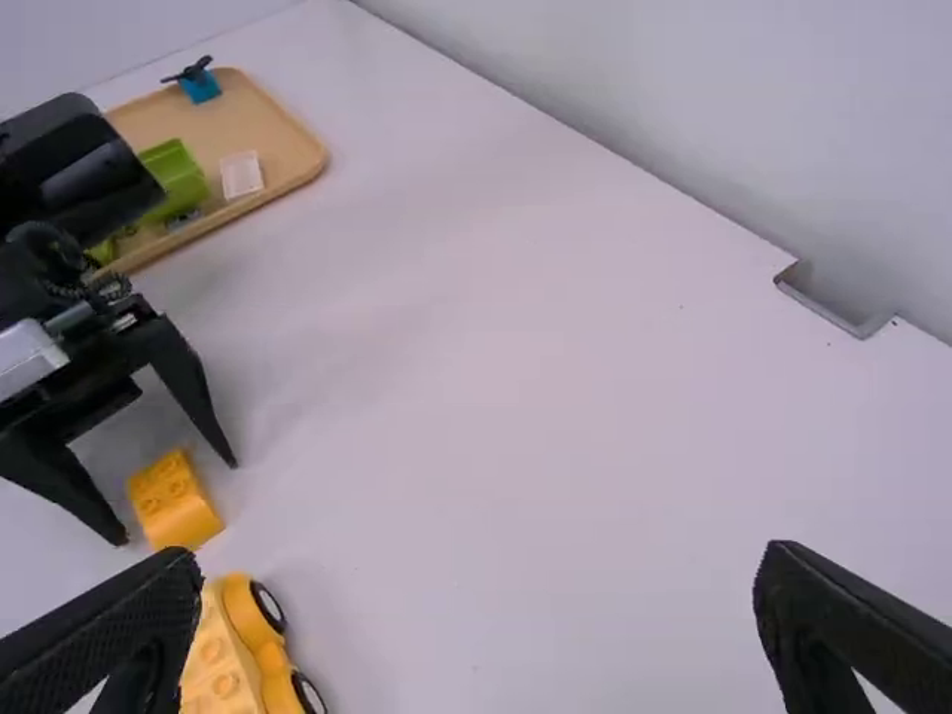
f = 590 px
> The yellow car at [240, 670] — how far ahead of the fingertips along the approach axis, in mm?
Something like 83 millimetres.
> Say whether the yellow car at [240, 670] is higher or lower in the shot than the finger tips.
The yellow car at [240, 670] is lower in the shot.
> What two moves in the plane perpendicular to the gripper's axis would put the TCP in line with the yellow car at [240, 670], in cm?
You'd move 9.5 centimetres left and 13.7 centimetres down.
